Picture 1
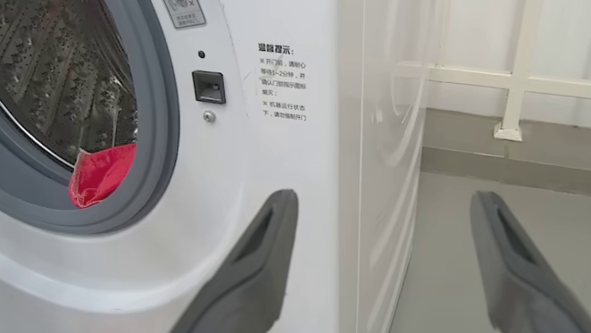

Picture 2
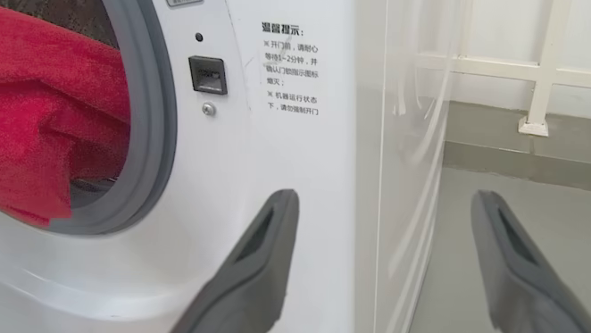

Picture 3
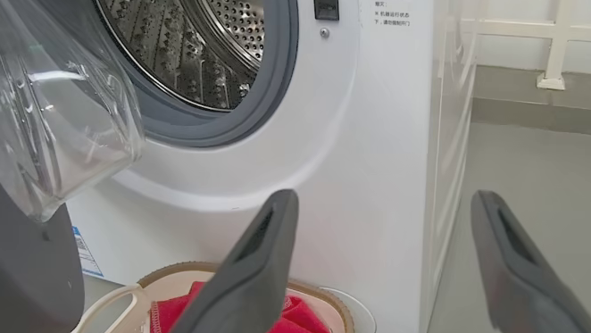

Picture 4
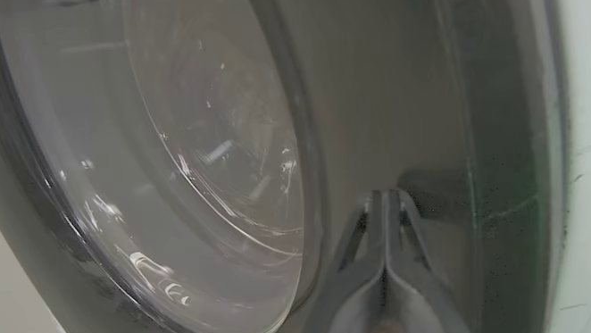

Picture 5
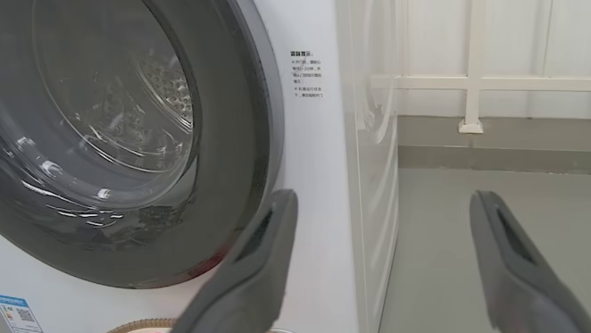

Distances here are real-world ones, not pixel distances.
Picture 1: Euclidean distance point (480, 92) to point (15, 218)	1.014 m
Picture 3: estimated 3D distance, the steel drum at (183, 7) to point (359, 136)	0.499 m
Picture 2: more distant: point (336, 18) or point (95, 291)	Point (95, 291)
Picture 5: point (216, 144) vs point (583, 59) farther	Point (583, 59)
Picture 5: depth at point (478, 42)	1.094 m
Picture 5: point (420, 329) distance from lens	0.705 m
